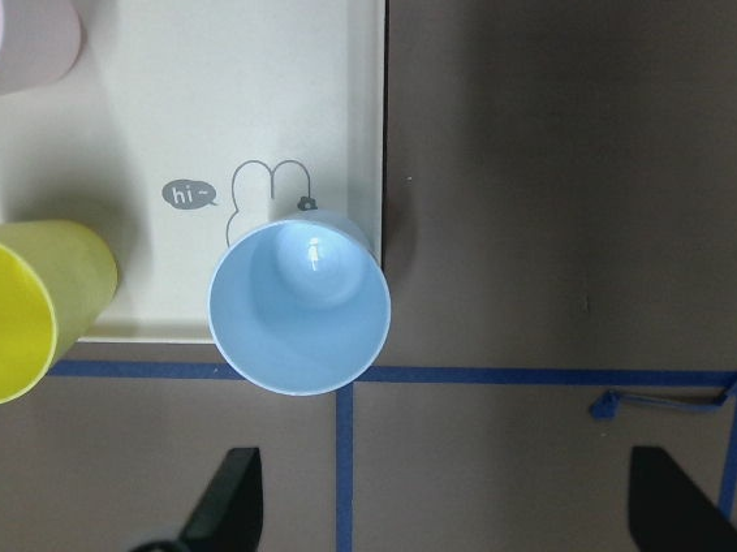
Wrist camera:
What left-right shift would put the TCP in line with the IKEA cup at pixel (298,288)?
Left: 72 millimetres.
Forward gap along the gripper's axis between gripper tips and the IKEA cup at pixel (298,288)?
176 millimetres.
